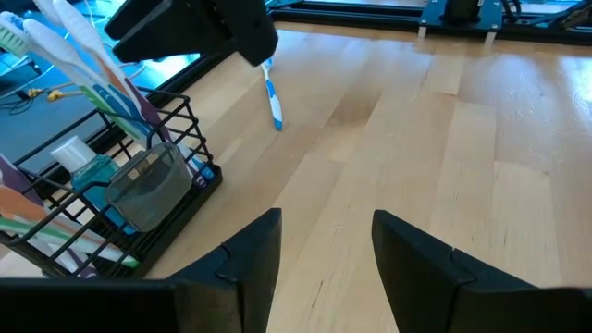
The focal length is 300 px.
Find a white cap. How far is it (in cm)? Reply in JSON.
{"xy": [75, 154], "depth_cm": 22.9}
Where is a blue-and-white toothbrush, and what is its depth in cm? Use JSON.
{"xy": [276, 107], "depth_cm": 39.8}
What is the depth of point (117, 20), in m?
0.244
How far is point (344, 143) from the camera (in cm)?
34.9
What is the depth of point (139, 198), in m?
0.211
